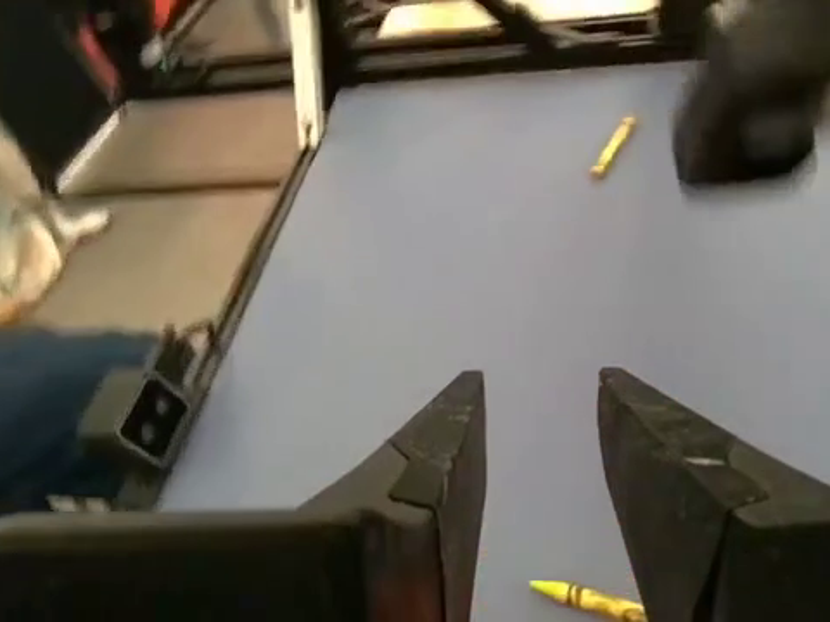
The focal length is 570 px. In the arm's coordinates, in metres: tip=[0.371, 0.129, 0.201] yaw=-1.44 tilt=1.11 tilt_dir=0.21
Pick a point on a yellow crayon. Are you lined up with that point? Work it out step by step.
Yellow crayon: pixel (578, 593)
Going straight down, the gripper lands: below the image
Offset right in the image ≈ 0.004 m
Offset up in the image ≈ 0.021 m
Image right, in the arm's axes = (cos(yaw), sin(yaw)) = (cos(-1.44), sin(-1.44)) = (0.130, -0.991)
Image up, in the arm's axes = (-sin(yaw), cos(yaw)) = (0.991, 0.130)
Move = offset right × image right + offset up × image up = 0.004 × (0.130, -0.991) + 0.021 × (0.991, 0.130) = (0.021, -0.001) m
Target = tip + move = (0.371, 0.129) + (0.021, -0.001) = (0.392, 0.128) m
Length of the move = √(0.021² + (-0.001)²) = 0.021 m
Lined up (within 0.02 m)? 0.021 ≥ 0.02, so no
